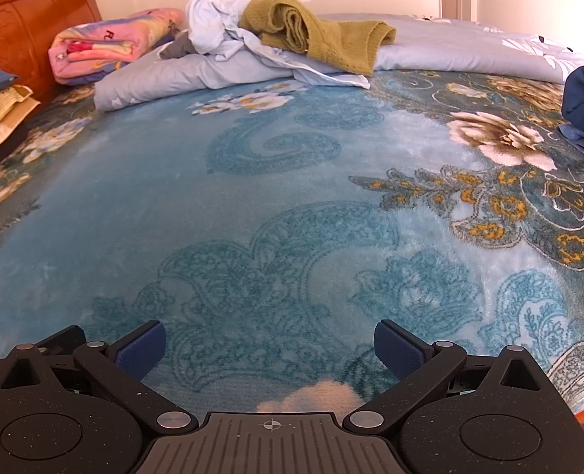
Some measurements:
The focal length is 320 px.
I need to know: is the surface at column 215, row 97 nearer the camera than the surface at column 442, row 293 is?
No.

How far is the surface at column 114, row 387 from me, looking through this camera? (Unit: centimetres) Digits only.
6.2

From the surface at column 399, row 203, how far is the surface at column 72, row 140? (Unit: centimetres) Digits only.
63.9

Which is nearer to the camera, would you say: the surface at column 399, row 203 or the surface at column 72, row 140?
surface at column 399, row 203

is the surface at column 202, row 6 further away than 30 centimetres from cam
Yes.

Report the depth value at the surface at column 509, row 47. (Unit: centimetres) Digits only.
63.4

